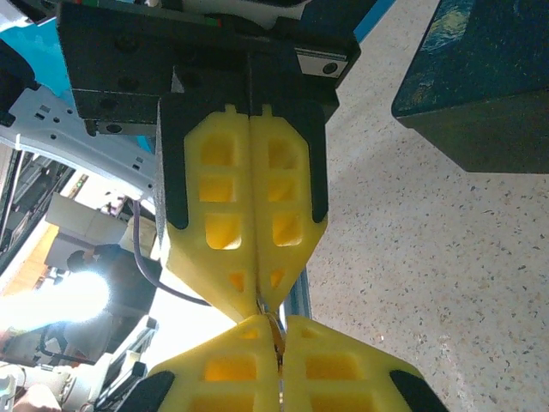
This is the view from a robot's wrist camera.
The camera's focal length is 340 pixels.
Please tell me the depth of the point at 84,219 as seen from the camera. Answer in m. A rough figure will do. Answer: It's 4.36 m away.
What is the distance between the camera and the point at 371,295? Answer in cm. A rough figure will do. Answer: 29 cm.
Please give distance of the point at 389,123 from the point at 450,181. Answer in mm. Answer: Somewhere around 132 mm.
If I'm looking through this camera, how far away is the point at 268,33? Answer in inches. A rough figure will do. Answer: Depth: 5 in.
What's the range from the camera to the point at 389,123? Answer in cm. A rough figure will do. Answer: 38 cm, roughly.
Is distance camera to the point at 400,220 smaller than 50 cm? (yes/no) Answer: Yes.
